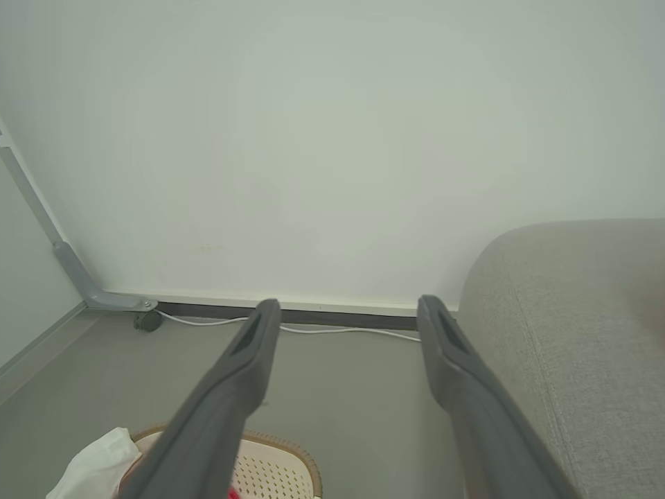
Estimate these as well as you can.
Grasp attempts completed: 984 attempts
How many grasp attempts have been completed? 984 attempts
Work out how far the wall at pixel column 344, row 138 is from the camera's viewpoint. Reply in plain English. In this image, the depth of the wall at pixel column 344, row 138 is roughly 617 millimeters.
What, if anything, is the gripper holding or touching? Nothing; the gripper is empty.
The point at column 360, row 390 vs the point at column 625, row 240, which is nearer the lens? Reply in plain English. Weighing the point at column 360, row 390 against the point at column 625, row 240 for camera distance, the nearer is the point at column 625, row 240.
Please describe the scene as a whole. A pale, plain wall rises behind a grey floor, with a white cable running along its base. A grey upholstered piece of furniture stands on the right, and a grey metal leg with a dark caster is on the left. In the foreground, two dark gripper fingers extend into view near a cream perforated basket with a white item at its edge.
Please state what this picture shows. The picture shows an open two-fingered gripper in an indoor space with a pale wall, a grey floor, a grey upholstered piece of furniture and a partly visible basket.
